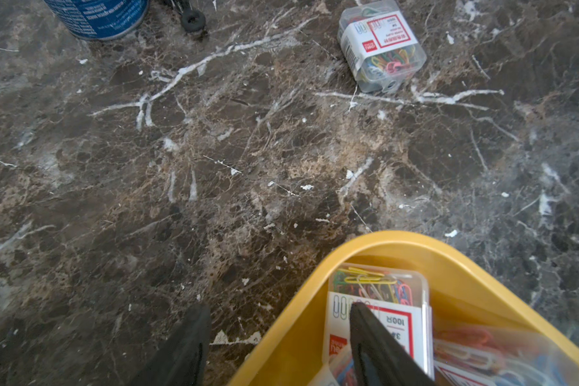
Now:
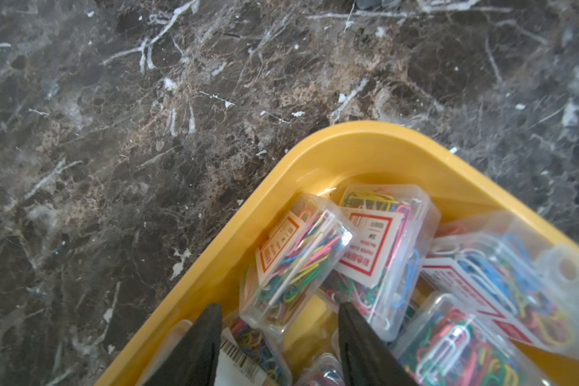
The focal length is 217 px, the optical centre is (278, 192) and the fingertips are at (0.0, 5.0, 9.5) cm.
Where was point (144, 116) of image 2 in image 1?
[138, 177]
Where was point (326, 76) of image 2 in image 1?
[333, 152]
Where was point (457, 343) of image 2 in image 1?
out of view
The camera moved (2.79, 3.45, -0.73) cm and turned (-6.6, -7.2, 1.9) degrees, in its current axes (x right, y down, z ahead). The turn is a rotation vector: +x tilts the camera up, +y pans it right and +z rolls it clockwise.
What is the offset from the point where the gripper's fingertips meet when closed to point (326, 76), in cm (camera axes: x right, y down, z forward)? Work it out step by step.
In image 1: (333, 152)
Lens distortion: small, but non-square pixels can throw off triangulation
Depth by eye ≈ 17.6 cm
Right of the camera ≈ 3.9 cm
Down from the camera ≈ -8.9 cm
From the fingertips = (right, down, depth) - fingertips = (3.9, -8.9, 17.6) - (0.0, 5.0, 9.5) = (3.9, -13.9, 8.1) cm
Between the fingers? no
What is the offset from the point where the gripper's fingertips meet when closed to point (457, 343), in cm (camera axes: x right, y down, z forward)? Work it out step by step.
In image 1: out of view, so can't triangulate
Depth by eye ≈ 9.5 cm
Right of the camera ≈ 7.9 cm
Down from the camera ≈ 6.2 cm
From the fingertips = (right, down, depth) - fingertips = (7.9, 6.2, 9.5) - (0.0, 5.0, 9.5) = (7.9, 1.2, 0.0) cm
Between the fingers? no
